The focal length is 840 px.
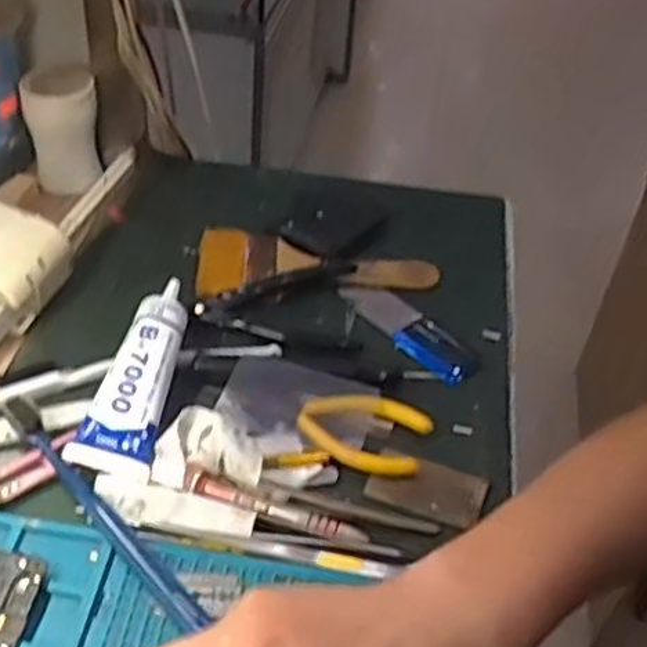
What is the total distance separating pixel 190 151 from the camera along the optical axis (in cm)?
68.1

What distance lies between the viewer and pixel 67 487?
43.0cm

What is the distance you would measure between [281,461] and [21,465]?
0.140 meters

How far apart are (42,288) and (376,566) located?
26.0 cm

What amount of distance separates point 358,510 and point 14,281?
242mm

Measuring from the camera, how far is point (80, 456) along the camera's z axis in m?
0.433

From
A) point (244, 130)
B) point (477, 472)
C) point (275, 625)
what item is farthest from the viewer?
point (244, 130)

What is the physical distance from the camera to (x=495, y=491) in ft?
1.495

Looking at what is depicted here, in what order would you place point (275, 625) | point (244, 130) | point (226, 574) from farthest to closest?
point (244, 130) > point (226, 574) > point (275, 625)

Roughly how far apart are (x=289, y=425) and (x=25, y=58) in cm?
36.0

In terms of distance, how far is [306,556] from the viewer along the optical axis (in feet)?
1.357

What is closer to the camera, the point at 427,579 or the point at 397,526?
the point at 427,579

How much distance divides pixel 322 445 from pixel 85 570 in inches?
5.59

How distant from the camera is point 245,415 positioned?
18.70 inches

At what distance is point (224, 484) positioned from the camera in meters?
0.431

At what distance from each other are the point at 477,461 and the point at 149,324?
19.9 centimetres

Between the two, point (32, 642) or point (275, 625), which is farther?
point (32, 642)

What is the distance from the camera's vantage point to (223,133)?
1.278 meters

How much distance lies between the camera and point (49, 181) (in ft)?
2.082

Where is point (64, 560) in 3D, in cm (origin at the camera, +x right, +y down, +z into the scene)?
(-12.6, 11.6, 40.0)

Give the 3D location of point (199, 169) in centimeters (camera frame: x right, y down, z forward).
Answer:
(-10.2, -12.5, 68.5)

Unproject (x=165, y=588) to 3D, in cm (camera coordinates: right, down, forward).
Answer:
(-7.4, 12.3, 38.5)

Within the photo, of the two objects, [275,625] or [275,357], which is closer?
[275,625]
